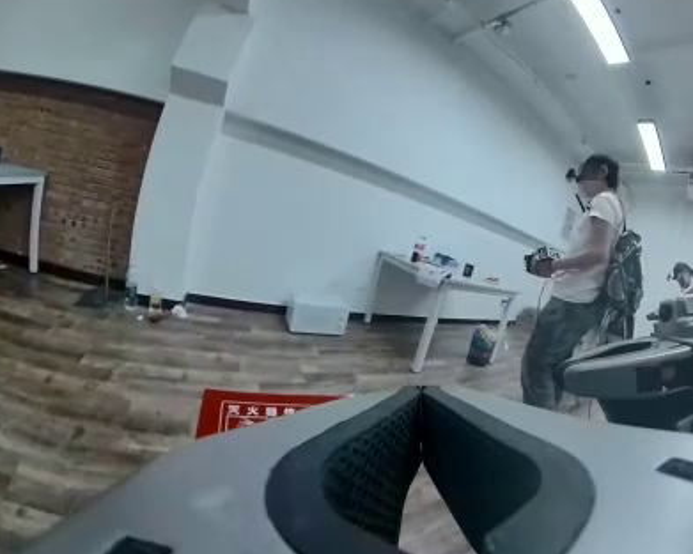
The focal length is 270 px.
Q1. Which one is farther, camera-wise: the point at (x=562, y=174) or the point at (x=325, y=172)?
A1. The point at (x=562, y=174)

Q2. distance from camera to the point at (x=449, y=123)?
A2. About 7.5 ft

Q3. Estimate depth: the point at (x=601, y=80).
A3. About 5.3 ft

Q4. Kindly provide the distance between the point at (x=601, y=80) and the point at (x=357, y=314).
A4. About 12.4 ft

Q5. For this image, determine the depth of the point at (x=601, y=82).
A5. About 5.4 ft

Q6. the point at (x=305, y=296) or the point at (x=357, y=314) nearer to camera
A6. The point at (x=305, y=296)

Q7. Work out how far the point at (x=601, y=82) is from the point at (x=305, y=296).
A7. About 12.7 ft

